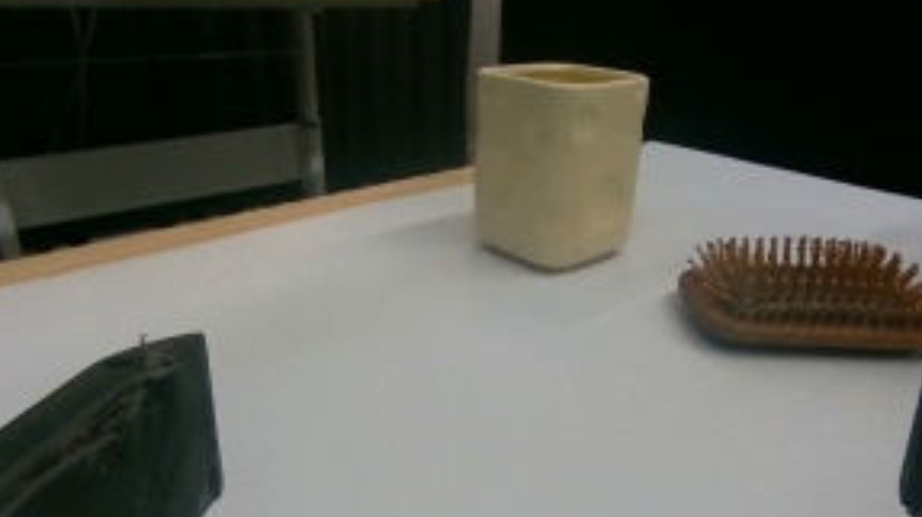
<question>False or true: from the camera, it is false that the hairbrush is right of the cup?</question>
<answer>false</answer>
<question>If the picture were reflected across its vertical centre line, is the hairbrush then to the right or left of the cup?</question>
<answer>left</answer>
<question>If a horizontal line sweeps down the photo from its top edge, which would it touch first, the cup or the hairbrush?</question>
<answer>the cup</answer>
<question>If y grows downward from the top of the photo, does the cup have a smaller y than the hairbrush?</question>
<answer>yes</answer>
